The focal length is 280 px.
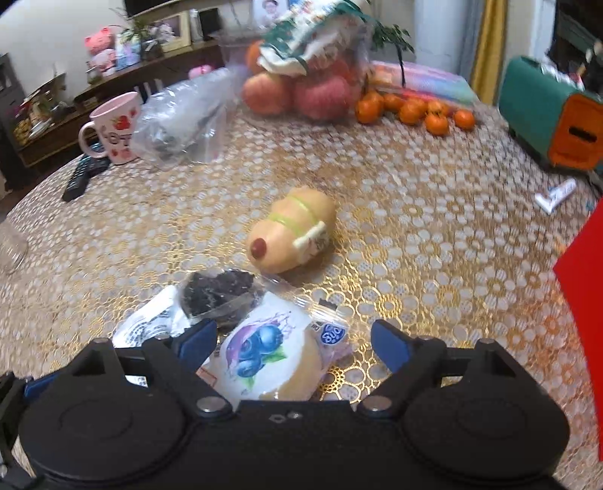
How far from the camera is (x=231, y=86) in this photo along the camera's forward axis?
0.37 meters

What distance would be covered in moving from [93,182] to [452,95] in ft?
1.93

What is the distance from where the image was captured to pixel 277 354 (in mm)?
135

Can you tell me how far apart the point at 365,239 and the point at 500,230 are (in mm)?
145

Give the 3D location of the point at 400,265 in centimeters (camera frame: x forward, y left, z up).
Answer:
(21.3, -8.3, -0.7)

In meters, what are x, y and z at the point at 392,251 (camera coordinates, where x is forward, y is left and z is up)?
(0.222, -0.079, 0.005)

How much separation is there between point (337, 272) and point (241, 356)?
4.16 inches

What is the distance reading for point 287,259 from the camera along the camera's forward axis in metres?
0.18

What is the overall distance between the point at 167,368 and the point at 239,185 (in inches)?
9.90

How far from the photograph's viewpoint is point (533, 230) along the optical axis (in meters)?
0.22

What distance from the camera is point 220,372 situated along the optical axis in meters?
0.13

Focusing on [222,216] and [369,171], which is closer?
[222,216]

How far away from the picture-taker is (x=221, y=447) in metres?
0.04

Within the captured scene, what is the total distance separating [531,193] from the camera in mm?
255

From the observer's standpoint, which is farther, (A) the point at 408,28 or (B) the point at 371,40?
(A) the point at 408,28

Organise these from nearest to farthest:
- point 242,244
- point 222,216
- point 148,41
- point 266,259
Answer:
1. point 266,259
2. point 242,244
3. point 222,216
4. point 148,41

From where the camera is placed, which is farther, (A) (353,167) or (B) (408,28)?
(B) (408,28)

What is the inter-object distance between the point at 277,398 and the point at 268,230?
10.8 cm

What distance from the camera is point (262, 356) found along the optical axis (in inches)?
5.33

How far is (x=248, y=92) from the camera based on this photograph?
0.35 metres

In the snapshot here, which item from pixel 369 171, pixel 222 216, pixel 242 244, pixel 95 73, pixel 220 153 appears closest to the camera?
pixel 242 244

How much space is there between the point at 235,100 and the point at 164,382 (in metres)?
0.42

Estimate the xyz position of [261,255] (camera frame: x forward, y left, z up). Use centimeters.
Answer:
(18.4, 2.2, 0.1)
